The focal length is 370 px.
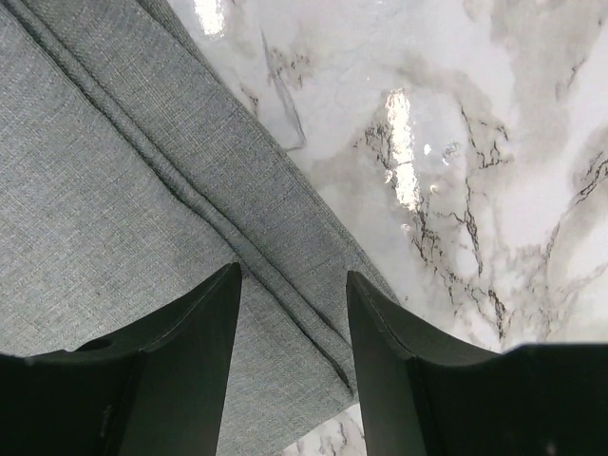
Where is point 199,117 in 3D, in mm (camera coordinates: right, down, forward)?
(-40, -43, 138)

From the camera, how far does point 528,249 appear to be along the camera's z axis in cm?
16.7

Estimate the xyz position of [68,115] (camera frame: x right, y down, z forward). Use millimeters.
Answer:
(-87, -43, 135)

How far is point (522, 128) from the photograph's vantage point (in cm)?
14.6

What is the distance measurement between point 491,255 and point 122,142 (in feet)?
0.531

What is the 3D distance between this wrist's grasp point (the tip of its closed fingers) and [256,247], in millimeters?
21

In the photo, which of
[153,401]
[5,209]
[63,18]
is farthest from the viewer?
[5,209]

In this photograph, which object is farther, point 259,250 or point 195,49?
point 259,250

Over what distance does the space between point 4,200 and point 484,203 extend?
19.5 cm

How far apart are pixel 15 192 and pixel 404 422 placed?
0.530 feet

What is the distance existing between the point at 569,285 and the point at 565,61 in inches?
3.99

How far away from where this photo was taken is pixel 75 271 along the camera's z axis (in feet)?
0.517

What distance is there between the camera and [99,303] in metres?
0.164

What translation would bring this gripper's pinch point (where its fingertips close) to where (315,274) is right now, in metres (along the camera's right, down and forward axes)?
(0.011, 0.000, 0.015)

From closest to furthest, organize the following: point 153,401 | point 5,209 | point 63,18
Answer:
1. point 153,401
2. point 63,18
3. point 5,209

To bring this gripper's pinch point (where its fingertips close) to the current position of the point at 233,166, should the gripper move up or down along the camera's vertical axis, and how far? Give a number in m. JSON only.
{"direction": "up", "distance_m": 0.044}

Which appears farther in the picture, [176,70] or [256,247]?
[256,247]

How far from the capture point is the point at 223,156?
0.471 feet

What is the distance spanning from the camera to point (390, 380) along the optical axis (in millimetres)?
69

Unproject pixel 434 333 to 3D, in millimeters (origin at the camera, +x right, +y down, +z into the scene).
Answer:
(29, 23, 82)

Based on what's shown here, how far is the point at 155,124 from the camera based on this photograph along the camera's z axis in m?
0.138

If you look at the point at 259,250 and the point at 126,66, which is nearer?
the point at 126,66

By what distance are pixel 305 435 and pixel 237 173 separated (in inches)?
5.82

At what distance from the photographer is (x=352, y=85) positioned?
0.137m

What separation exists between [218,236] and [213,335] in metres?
0.056

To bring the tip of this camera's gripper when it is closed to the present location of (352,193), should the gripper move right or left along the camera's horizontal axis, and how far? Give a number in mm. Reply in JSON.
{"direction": "right", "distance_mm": 25}

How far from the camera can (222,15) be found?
126mm
